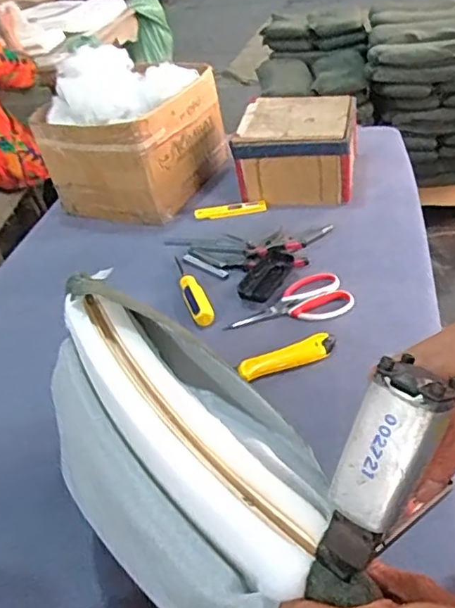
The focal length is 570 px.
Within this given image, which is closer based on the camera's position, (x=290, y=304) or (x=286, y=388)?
(x=286, y=388)

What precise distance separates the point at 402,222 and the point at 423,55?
147.7cm

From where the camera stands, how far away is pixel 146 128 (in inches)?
40.45

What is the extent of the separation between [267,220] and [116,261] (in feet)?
0.920

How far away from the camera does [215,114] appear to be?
1197 mm

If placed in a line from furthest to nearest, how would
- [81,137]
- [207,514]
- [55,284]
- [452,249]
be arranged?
[452,249] → [81,137] → [55,284] → [207,514]

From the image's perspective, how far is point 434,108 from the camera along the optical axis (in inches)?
84.34

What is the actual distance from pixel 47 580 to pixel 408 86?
206.7cm

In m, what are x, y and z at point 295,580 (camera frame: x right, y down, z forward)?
(0.042, 0.170, 0.339)

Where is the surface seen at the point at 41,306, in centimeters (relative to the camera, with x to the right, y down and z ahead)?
(-27.9, 0.5, 90.4)

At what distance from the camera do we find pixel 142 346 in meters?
0.494

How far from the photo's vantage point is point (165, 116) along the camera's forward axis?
3.470 feet

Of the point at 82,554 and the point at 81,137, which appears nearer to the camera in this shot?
the point at 82,554

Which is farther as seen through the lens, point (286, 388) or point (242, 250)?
point (242, 250)

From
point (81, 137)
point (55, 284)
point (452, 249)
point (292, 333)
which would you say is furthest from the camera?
point (452, 249)

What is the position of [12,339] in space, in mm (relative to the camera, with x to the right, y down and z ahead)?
(-309, 53, 870)

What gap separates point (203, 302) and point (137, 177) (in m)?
0.290

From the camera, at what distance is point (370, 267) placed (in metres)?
0.894

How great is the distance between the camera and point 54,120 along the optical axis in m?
1.110

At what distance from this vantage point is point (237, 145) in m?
1.034

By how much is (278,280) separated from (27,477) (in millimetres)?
444

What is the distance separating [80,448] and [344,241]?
0.610 meters

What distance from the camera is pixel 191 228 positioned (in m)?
1.087
